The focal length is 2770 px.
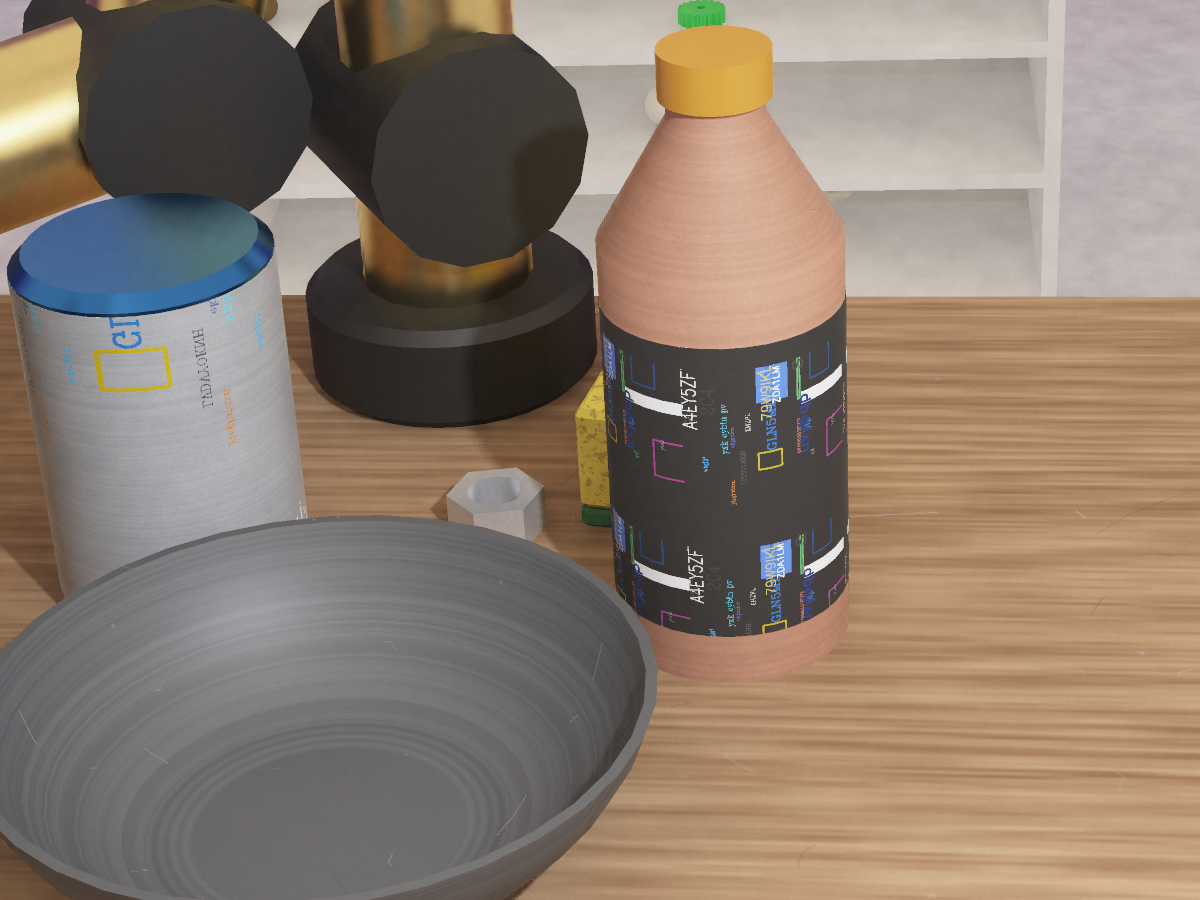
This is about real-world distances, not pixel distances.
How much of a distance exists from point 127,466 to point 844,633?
0.670ft

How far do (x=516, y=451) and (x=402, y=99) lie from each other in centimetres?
11.9

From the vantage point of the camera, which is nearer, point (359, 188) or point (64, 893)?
point (64, 893)

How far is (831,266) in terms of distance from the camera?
71.5 cm

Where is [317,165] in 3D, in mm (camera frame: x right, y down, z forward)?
(-282, -284, 2770)

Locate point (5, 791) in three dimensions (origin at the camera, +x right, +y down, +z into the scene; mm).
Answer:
(-145, 83, 676)

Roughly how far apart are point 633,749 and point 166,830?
0.13 m

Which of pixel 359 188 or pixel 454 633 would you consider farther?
pixel 359 188

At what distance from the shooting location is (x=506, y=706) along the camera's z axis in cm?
73.3

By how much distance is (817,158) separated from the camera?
8.923 feet

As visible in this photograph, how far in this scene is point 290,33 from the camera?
2.72 meters

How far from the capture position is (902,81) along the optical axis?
2.88 metres

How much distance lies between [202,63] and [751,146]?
0.702 feet

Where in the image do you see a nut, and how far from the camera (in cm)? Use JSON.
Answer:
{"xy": [499, 502], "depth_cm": 84.3}

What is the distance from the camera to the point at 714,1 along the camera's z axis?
2736 mm

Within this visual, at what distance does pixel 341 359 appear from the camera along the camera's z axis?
89.5 cm

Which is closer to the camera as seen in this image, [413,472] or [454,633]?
[454,633]

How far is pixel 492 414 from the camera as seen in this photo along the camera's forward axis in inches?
35.09

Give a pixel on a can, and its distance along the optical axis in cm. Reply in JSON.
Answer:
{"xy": [155, 377], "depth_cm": 74.8}
